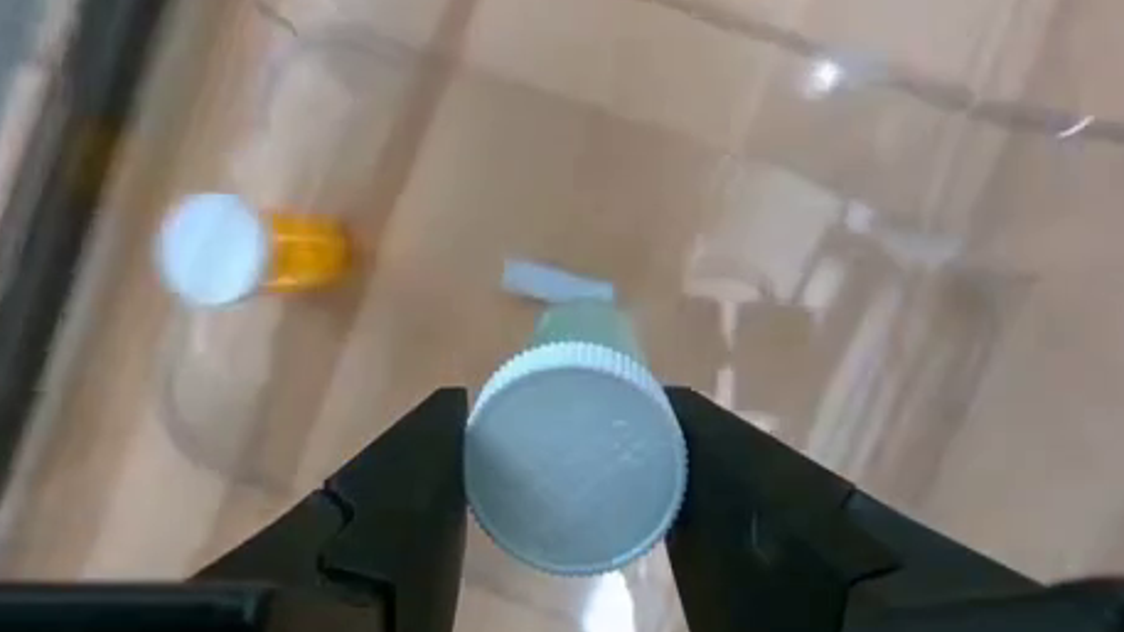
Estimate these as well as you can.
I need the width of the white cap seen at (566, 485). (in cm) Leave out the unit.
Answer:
2.4
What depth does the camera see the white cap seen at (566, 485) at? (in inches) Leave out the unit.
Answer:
3.4
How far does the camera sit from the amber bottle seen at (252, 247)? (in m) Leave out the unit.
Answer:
0.180
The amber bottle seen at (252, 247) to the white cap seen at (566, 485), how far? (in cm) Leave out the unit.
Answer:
11.7
